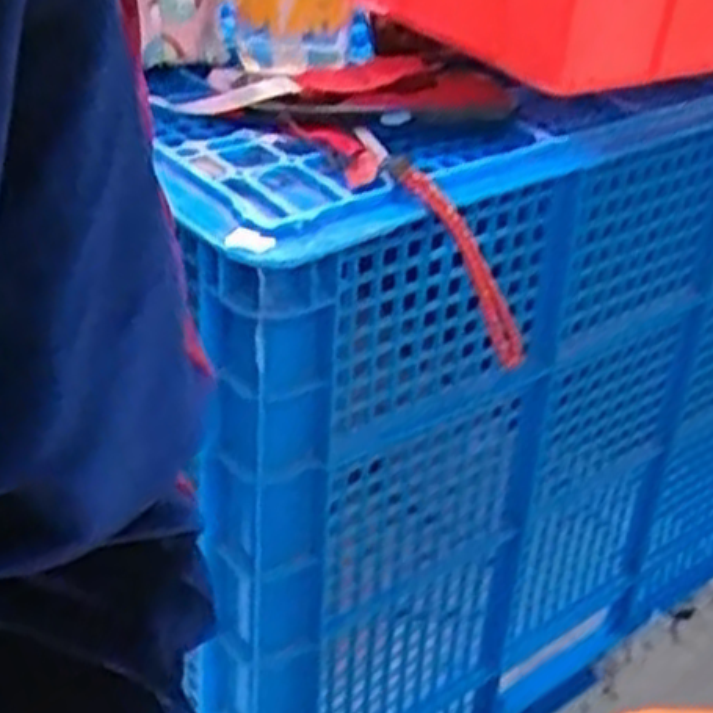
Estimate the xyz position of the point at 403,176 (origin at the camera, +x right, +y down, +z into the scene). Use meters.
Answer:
(0.025, -0.095, 0.613)

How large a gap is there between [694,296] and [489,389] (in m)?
0.213

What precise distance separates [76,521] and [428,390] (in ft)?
1.420

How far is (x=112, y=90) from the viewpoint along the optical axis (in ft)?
0.838

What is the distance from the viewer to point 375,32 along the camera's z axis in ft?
2.725

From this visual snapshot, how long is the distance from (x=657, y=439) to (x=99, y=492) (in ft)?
2.239

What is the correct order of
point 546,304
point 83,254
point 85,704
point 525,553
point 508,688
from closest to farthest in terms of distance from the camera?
point 83,254 → point 85,704 → point 546,304 → point 525,553 → point 508,688

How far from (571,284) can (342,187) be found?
0.608 ft

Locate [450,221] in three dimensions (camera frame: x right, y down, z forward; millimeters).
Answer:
(49, -70, 605)

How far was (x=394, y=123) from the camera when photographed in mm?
674

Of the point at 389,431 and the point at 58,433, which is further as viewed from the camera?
the point at 389,431

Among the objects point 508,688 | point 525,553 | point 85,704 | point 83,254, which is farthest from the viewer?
point 508,688

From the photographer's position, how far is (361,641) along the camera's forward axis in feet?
2.563

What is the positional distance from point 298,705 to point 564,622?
28.9cm

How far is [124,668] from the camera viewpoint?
0.320 meters

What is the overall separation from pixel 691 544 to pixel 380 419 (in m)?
0.510

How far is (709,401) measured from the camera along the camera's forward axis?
949 mm

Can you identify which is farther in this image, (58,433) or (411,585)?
(411,585)

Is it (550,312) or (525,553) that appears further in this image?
(525,553)

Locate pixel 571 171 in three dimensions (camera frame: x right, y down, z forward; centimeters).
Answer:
(12.9, -11.1, 69.5)

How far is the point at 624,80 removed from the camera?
2.334 ft

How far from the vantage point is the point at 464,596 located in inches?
32.70

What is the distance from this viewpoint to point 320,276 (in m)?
0.590
